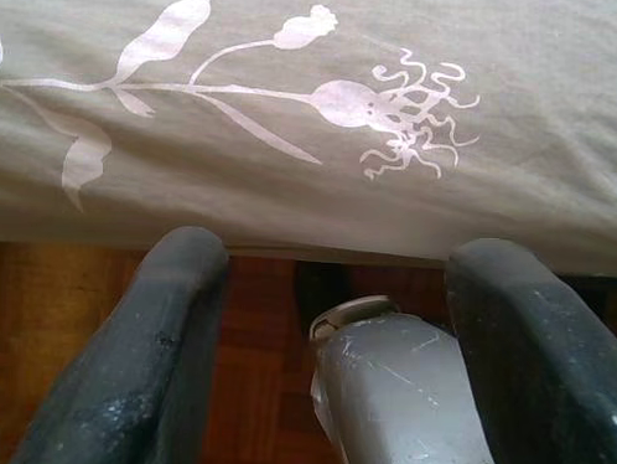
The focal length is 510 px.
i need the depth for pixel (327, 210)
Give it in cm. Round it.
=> 25
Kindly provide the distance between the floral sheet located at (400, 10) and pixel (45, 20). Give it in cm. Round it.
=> 17
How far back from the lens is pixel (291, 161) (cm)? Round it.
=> 24
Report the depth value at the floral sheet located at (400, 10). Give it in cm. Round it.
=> 23
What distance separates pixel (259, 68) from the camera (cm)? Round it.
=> 23
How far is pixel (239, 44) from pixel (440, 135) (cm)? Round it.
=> 10
